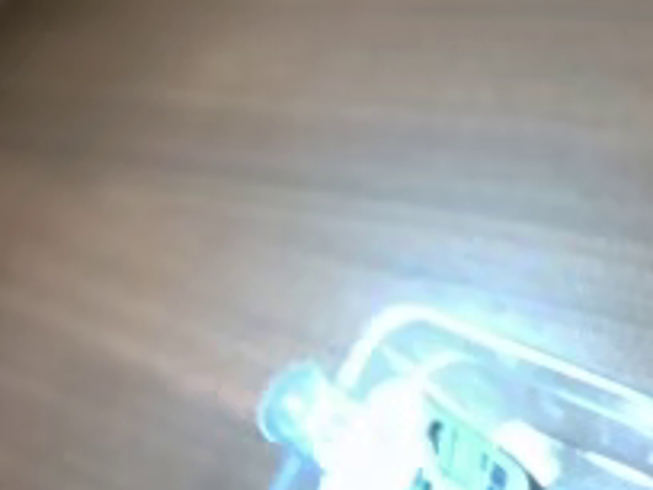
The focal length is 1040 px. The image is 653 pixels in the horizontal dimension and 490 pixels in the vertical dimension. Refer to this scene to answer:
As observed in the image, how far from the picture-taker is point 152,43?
33.36 inches

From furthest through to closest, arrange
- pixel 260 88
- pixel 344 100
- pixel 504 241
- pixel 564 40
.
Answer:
pixel 260 88, pixel 344 100, pixel 564 40, pixel 504 241

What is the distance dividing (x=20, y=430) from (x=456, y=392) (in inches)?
11.68

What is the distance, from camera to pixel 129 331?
0.68 metres

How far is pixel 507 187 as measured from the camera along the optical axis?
22.16 inches

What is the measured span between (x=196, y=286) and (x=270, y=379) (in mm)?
101

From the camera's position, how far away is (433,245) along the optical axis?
57.1 cm

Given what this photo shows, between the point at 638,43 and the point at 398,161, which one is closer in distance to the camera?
the point at 638,43

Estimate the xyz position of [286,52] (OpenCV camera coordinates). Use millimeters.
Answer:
(-25, -134, 746)

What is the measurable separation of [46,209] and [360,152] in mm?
267

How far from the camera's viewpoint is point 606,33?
0.58 metres

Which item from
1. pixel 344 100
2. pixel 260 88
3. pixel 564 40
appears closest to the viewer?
pixel 564 40

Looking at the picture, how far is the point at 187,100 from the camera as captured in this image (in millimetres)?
780

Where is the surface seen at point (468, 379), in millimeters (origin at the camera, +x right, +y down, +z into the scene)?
(71, 66, 511)

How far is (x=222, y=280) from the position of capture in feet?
2.14

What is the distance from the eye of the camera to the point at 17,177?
845 mm

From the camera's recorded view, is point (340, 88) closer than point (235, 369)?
No

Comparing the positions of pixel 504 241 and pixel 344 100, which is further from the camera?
pixel 344 100

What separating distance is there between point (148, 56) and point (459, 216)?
1.189 ft

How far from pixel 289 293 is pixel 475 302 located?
124mm

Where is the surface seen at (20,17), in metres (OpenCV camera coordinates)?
(-0.263, -0.204, 0.997)

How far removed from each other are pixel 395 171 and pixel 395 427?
0.26m

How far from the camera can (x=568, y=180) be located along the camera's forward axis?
0.54m
